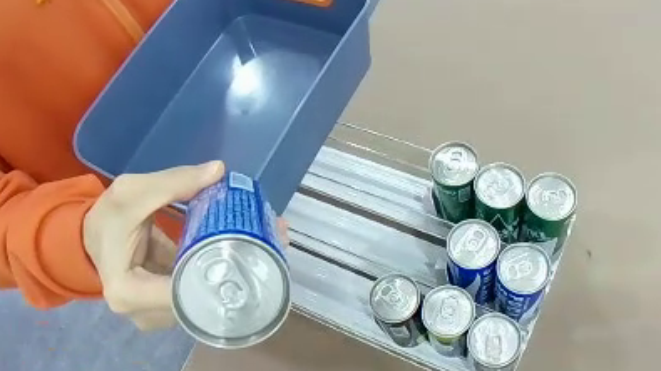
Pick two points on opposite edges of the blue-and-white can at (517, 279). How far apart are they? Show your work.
Actual size ≈ 4.8 cm
Edges: (497, 271), (544, 290)
Size in the image = √((544 - 497)² + (290 - 271)²) = 51 px
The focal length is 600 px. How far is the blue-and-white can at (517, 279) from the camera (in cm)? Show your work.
Distance from the camera = focal length × actual size / size in the image = 600 × 4.8 / 51 = 56.5 cm
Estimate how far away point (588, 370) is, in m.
0.624
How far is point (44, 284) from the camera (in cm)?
45.9
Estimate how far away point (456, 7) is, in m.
0.854
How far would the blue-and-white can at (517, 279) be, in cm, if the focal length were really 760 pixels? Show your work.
Distance from the camera = focal length × actual size / size in the image = 760 × 4.8 / 51 = 71.5 cm
